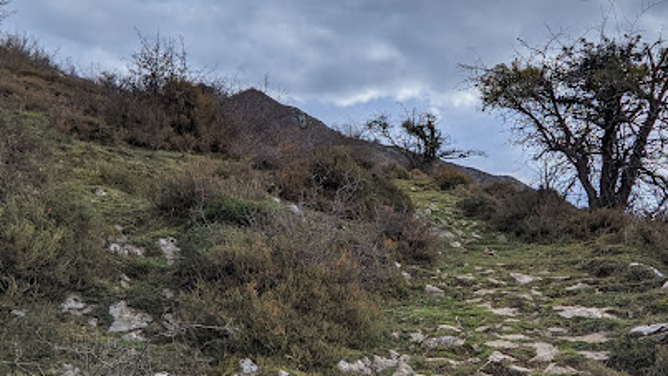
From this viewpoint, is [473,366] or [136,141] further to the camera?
[136,141]

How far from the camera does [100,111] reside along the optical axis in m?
13.9

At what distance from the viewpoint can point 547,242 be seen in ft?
36.6

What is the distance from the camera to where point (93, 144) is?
12055 mm

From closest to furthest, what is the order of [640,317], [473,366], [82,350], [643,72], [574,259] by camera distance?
[82,350] < [473,366] < [640,317] < [574,259] < [643,72]

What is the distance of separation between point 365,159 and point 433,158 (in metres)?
10.6

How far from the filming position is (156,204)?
812 cm

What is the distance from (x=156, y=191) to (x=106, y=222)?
102cm

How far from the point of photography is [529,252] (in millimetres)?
10541

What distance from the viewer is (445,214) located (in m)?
13.8

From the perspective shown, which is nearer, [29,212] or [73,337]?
[73,337]

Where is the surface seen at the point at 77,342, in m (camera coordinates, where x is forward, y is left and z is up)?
(4.72, 1.93, -1.17)

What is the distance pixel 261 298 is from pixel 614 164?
10178 mm

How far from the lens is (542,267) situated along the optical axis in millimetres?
9285

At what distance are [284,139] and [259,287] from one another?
9.55m

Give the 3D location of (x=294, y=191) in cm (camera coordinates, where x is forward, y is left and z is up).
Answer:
(1057, 68, -6)

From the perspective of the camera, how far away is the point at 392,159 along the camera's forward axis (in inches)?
971

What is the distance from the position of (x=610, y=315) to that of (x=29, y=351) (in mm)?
5852

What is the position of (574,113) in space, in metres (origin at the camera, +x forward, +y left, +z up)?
(13.09, -5.67, 1.76)

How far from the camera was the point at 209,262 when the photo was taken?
237 inches

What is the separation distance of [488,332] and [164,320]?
3.39m

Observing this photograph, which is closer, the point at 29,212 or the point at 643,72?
the point at 29,212

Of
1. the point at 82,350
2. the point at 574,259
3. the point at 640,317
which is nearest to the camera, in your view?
the point at 82,350
